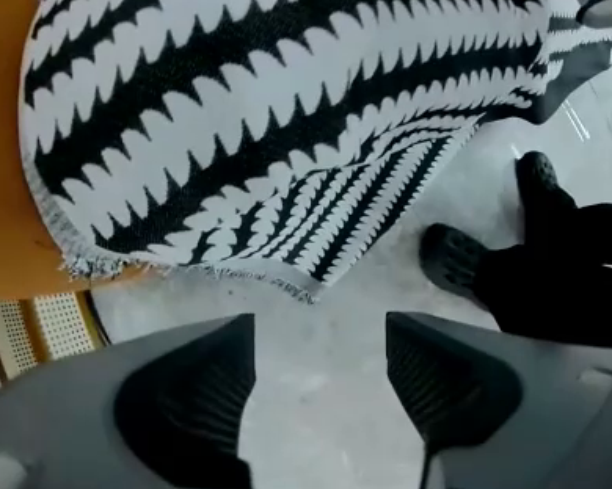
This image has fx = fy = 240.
Okay, pixel (148,307) versus pixel (460,249): which one's closer to the camera?

Pixel (460,249).

Measure how far pixel (446,253) and pixel (493,143) are from each other. (Unit: centimeters)

34.7 centimetres.

How far from the camera would you say pixel (446,253) is? (Unit: centimeters)

40.4 centimetres.

dist pixel (127,317) to pixel (460,249)? (Unit: centimeters)

70.8 centimetres.

In this picture, how far from the camera is pixel (127,317)? (Unit: centimeters)

47.0 centimetres.

